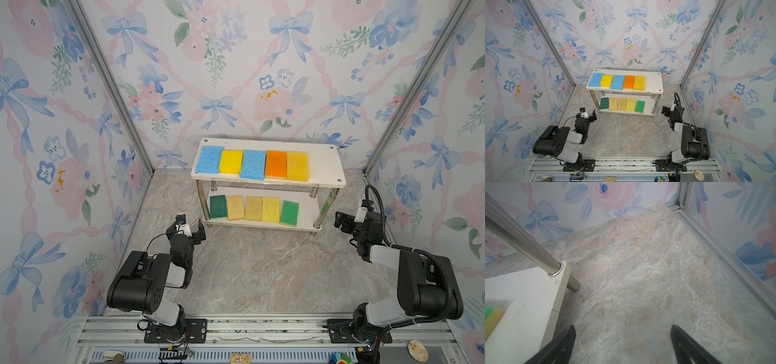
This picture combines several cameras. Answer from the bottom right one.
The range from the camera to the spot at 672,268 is 21 centimeters.
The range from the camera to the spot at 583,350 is 17 centimeters.
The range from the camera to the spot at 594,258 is 28 centimeters.
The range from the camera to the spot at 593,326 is 18 centimeters.
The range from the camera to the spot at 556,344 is 7 centimeters.
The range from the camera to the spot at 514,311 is 16 centimeters.
